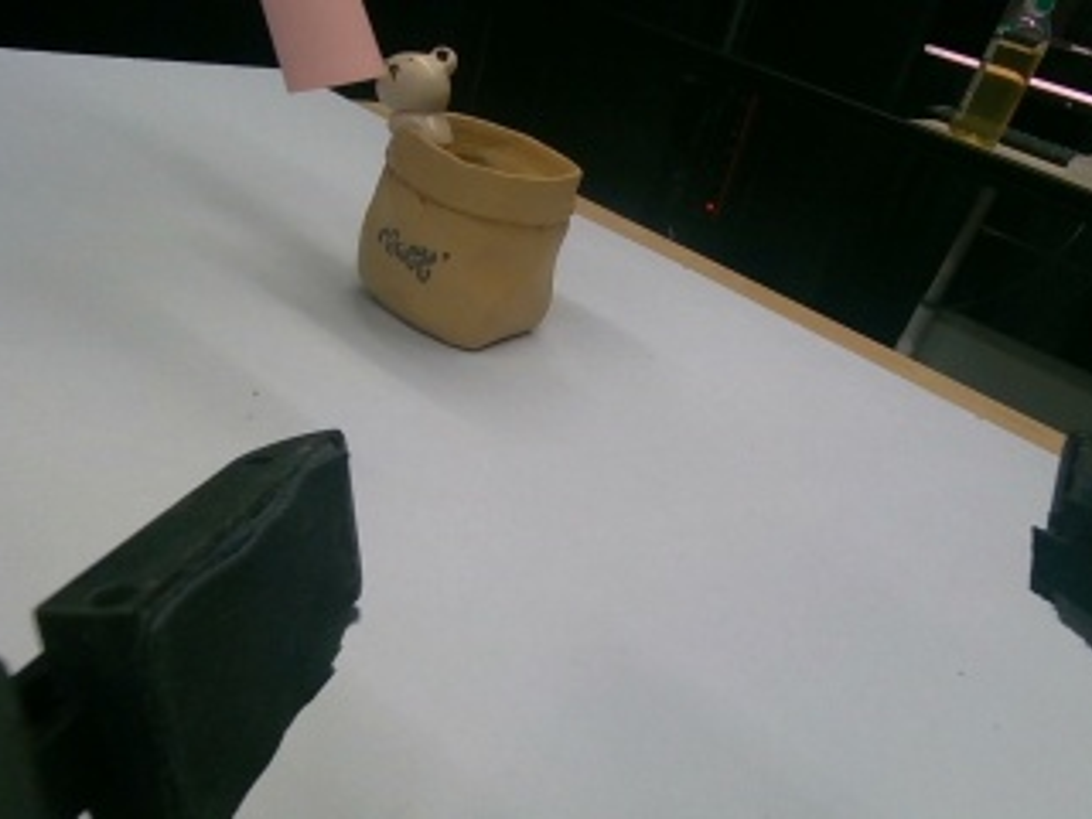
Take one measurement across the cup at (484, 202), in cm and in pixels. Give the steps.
Physical span ≈ 7.9 cm
Edge pixels: (376, 188), (572, 214)
Apparent span = sqrt((572 - 376)^2 + (214 - 188)^2) = 198 px
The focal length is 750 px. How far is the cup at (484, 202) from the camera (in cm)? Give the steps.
Distance = focal length * physical span / apparent span = 750 * 7.9 / 198 = 29.9 cm
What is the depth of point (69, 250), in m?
0.287
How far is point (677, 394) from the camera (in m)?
0.330
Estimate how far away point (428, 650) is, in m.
0.181
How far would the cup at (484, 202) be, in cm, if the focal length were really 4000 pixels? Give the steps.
Distance = focal length * physical span / apparent span = 4000 * 7.9 / 198 = 159.6 cm
